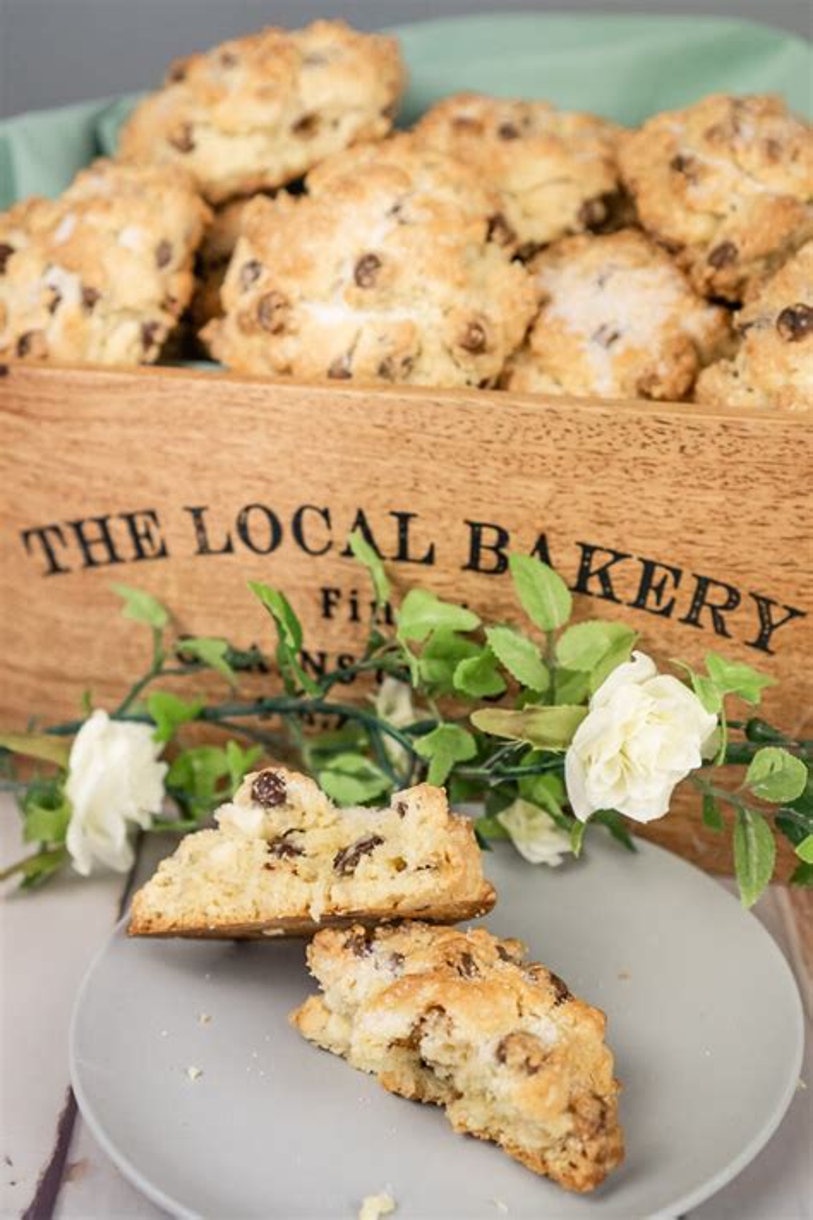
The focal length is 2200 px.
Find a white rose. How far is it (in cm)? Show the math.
Location: (635, 743)
Edges: (585, 821), (676, 678)
Apparent size = √((676 − 585)² + (821 − 678)²) = 169 px
Real size ≈ 4.6 cm
Distance = focal length × real size / apparent size = 2200 × 4.6 / 169 = 59.9 cm
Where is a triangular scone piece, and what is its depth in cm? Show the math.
Location: (314, 863)
Edges: (136, 894), (479, 850)
Apparent size = √((479 − 136)² + (894 − 850)²) = 346 px
Real size ≈ 9.2 cm
Distance = focal length × real size / apparent size = 2200 × 9.2 / 346 = 58.5 cm
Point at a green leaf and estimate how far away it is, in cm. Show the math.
Location: (532, 724)
Edges: (472, 721), (577, 726)
Apparent size = √((577 − 472)² + (726 − 721)²) = 105 px
Real size ≈ 2.9 cm
Distance = focal length × real size / apparent size = 2200 × 2.9 / 105 = 60.8 cm
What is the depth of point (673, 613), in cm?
65.6
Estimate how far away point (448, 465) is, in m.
0.651
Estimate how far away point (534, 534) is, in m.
0.655
